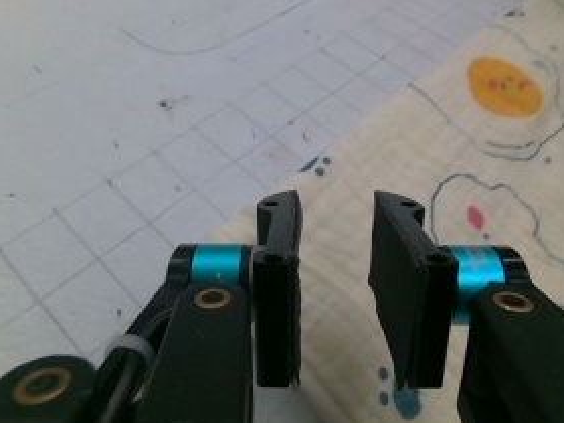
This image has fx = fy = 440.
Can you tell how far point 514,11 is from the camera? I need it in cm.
roughly 22.8 cm
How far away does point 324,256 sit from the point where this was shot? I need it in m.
roughly 0.132 m
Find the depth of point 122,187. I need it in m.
roughly 0.155 m
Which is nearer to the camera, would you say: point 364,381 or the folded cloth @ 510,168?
point 364,381
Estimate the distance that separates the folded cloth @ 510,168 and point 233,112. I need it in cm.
roughly 11.4 cm
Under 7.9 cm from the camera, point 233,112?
no
